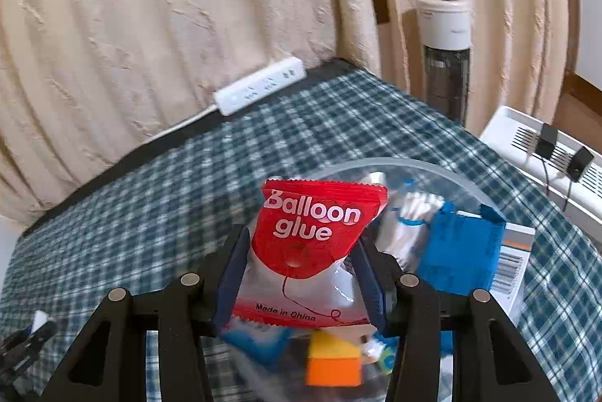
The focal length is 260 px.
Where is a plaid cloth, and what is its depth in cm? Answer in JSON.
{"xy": [146, 228], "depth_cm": 31.0}
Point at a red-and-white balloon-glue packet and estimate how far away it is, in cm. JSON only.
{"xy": [296, 282], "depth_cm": 9.1}
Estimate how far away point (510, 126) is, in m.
0.406
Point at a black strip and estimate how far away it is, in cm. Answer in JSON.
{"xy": [146, 153], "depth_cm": 47.5}
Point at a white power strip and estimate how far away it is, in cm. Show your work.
Location: (247, 91)
Opposite edges: (216, 105), (303, 63)
Size in the image = sqrt((303 - 216)**2 + (105 - 63)**2) = 97 px
Physical size ~ 19.0 cm
Depth = focal length * physical size / size in the image = 260 * 19.0 / 97 = 50.9 cm
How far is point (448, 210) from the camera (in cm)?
14.2
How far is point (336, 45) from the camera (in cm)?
50.2
